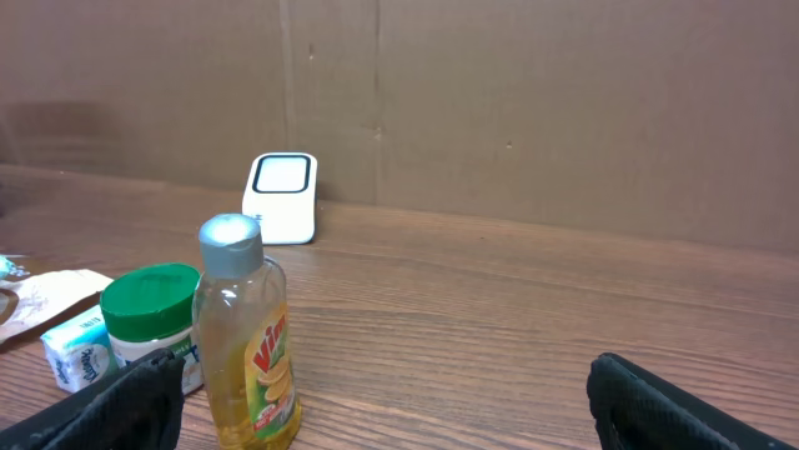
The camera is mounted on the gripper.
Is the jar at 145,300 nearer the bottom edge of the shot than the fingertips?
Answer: No
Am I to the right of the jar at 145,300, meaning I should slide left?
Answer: Yes
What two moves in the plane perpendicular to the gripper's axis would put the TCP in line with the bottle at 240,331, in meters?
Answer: Left: 0.083 m, down: 0.070 m
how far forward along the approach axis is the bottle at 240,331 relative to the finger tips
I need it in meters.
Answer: 0.099 m
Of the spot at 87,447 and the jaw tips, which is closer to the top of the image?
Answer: The jaw tips
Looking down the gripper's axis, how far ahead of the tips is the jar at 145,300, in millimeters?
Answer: 157 mm
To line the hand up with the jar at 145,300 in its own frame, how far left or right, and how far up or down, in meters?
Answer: Left: 0.174 m, down: 0.093 m
